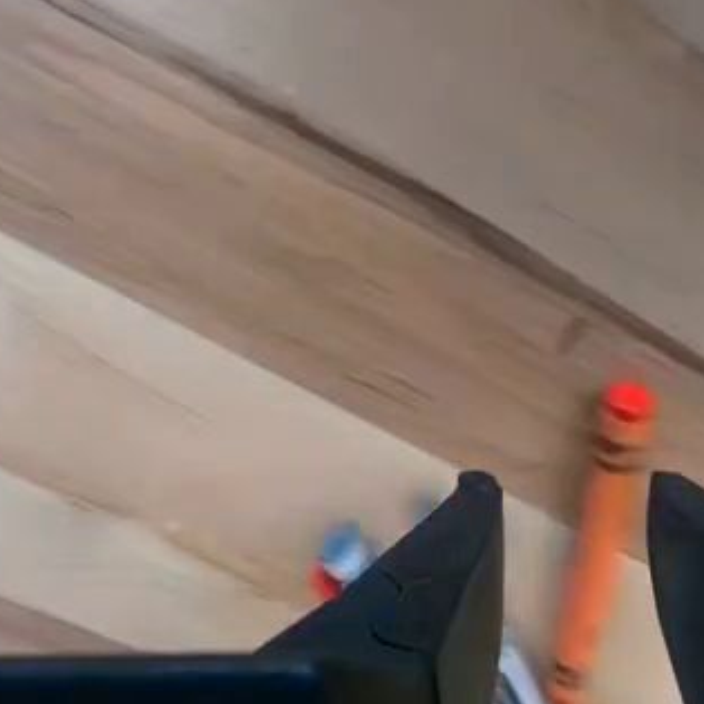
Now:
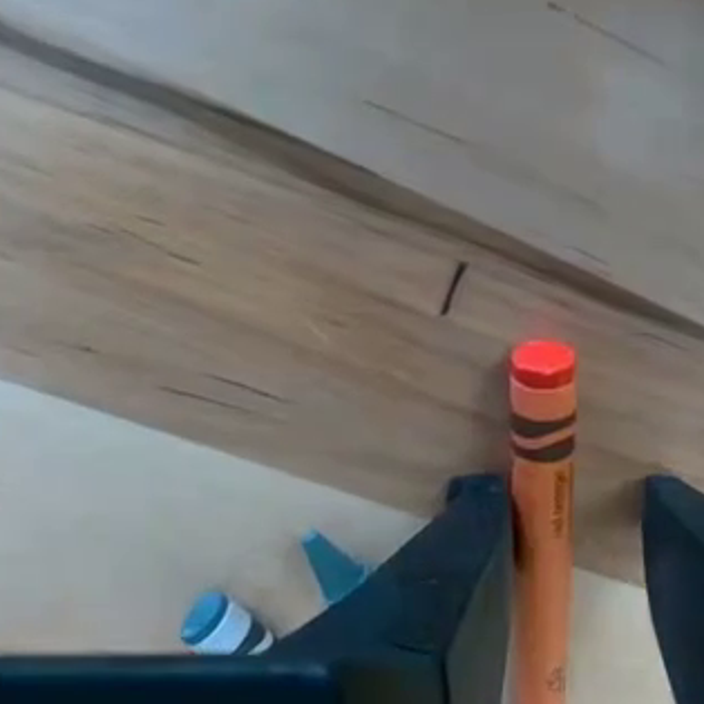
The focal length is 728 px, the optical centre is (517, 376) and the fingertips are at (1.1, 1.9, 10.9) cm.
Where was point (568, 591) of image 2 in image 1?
[616, 572]
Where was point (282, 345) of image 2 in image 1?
[436, 358]
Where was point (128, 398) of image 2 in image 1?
[320, 380]
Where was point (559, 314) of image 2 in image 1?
[648, 367]
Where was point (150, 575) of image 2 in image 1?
[305, 506]
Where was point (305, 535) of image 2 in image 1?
[423, 497]
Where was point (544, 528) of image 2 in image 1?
[608, 523]
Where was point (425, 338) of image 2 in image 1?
[543, 369]
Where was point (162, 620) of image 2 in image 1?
[307, 539]
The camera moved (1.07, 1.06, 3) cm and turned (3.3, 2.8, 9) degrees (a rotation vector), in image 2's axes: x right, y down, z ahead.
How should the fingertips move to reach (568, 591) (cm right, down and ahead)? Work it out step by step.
Same point in image 1: (616, 572)
Lens distortion: small
Corrected for the turn = (616, 572) rotated by (-3.3, -2.8, -9) degrees = (614, 601)
Parallax in x = 614 - 568 = 46 px
Pixels from centre = 614 - 517 = 97 px
Depth = (focal length * move right - pixels from centre * move ahead) / parallax = (728 * 1.07 - 97 * 3) / 46 = (778.96 - 291) / 46 = 487.96 / 46 = 10.6 cm
Right of the camera = (x - centre x) * depth / focal length = (568 - 517) * 10.6 / 728 = 0.7 cm
Down from the camera = (y - centre y) * depth / focal length = (591 - 376) * 10.6 / 728 = 3.1 cm
Offset = (right, down, depth) - fingertips = (0.7, 3.1, 10.6) - (1.1, 1.9, 10.9) = (-0.4, 1.2, -0.3) cm
Between the fingers? maybe
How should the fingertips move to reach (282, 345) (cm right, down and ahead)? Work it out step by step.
Same point in image 1: (436, 358)
Lens distortion: small
Corrected for the turn = (436, 358) rotated by (-3.3, -2.8, -9) degrees = (401, 416)
Parallax in x = 401 - 282 = 119 px
Pixels from centre = 401 - 517 = -116 px
Depth = (focal length * move right - pixels from centre * move ahead) / parallax = (728 * 1.07 - (-116) * 3) / 119 = (778.96 - (-348)) / 119 = 1126.96 / 119 = 9.5 cm
Right of the camera = (x - centre x) * depth / focal length = (282 - 517) * 9.5 / 728 = -3.1 cm
Down from the camera = (y - centre y) * depth / focal length = (345 - 376) * 9.5 / 728 = -0.4 cm
Offset = (right, down, depth) - fingertips = (-3.1, -0.4, 9.5) - (1.1, 1.9, 10.9) = (-4.2, -2.3, -1.4) cm
Between the fingers? no
